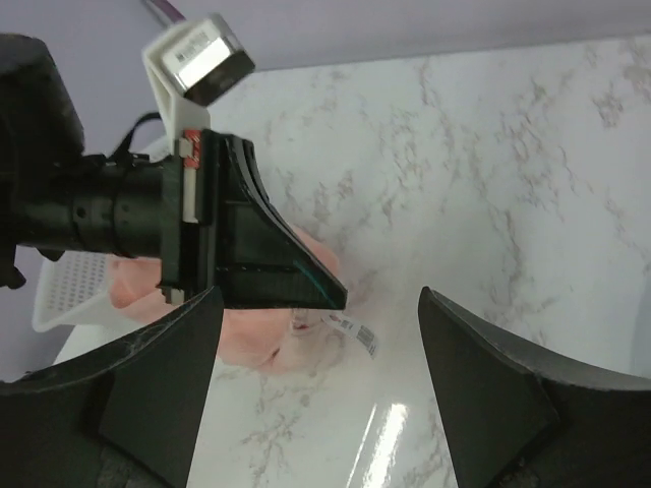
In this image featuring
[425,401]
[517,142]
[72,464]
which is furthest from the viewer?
[517,142]

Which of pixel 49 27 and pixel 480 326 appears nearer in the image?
pixel 480 326

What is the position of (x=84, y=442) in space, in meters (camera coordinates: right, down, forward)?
(-0.040, 0.033, 0.065)

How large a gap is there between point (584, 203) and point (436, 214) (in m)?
0.153

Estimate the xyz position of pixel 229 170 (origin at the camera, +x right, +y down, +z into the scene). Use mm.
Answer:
(-53, -42, 224)

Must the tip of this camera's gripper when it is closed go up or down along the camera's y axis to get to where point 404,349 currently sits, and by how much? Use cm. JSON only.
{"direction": "down", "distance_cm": 9.2}

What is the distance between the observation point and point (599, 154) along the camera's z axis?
427mm

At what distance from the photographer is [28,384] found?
0.066 m

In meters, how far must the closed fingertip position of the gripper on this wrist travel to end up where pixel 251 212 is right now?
0.099

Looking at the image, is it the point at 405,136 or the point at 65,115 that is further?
the point at 405,136

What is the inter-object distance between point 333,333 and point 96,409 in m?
0.418

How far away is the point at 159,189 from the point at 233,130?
1.905ft

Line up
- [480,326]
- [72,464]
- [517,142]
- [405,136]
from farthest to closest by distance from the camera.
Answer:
[405,136]
[517,142]
[480,326]
[72,464]

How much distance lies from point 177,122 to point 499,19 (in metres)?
0.518

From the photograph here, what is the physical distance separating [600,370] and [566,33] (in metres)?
0.593

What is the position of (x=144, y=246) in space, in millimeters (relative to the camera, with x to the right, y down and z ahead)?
(-105, 1, 232)

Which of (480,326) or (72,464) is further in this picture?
(480,326)

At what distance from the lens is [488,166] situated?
1.582ft

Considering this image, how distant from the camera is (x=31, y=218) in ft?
0.742

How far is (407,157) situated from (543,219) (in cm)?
19.6

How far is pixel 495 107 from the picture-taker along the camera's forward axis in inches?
20.32

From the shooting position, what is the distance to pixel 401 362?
42.4cm

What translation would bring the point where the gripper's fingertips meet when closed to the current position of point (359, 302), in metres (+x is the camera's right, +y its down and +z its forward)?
(0.045, 0.048, 0.330)

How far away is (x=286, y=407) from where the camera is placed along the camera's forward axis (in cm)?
46.1

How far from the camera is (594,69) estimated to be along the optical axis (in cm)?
47.5

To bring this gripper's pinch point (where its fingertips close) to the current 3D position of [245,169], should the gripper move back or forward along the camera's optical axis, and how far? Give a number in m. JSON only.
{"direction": "forward", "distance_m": 0.079}

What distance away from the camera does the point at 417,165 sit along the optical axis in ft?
1.743
